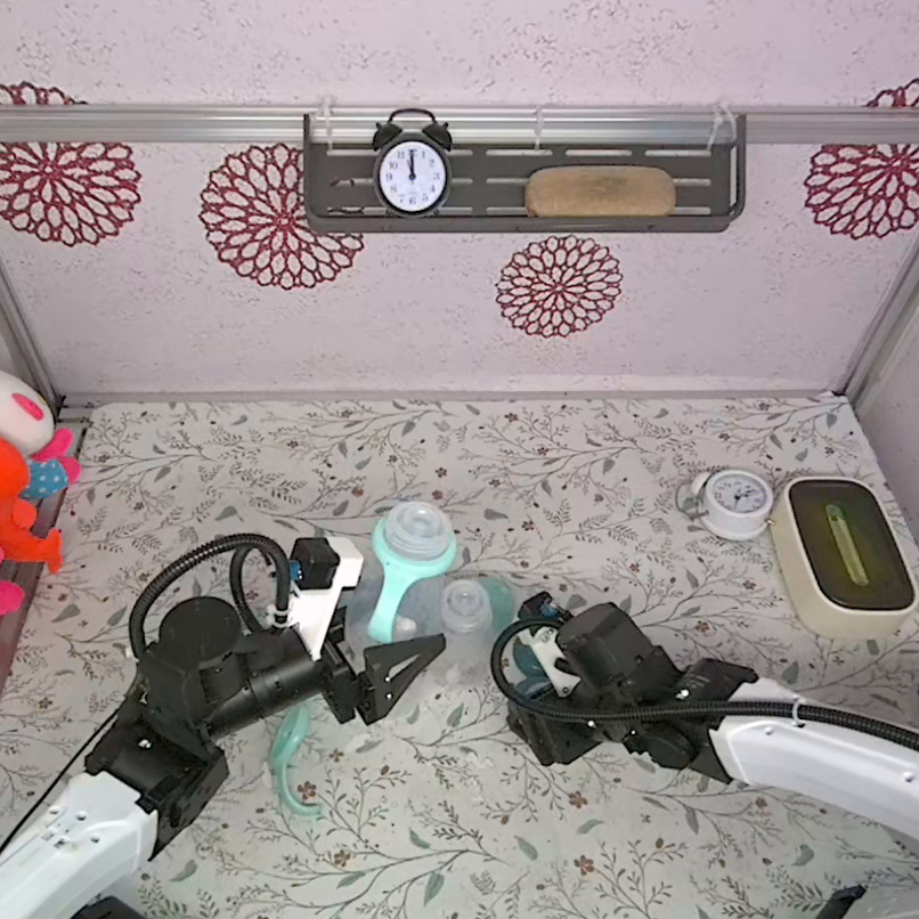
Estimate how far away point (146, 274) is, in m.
1.120
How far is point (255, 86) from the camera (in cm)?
93.0
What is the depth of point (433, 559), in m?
0.651
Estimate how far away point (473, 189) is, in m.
0.952
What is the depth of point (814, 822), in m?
0.861
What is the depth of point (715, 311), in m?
1.179
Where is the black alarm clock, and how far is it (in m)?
(412, 173), 0.917 m
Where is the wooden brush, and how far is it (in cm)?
(551, 192), 92.2 cm
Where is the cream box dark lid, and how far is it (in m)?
(843, 561), 0.987 m
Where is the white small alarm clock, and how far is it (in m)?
(738, 502), 1.070 m
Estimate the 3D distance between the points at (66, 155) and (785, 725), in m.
0.949
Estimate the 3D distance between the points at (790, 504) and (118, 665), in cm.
81.9
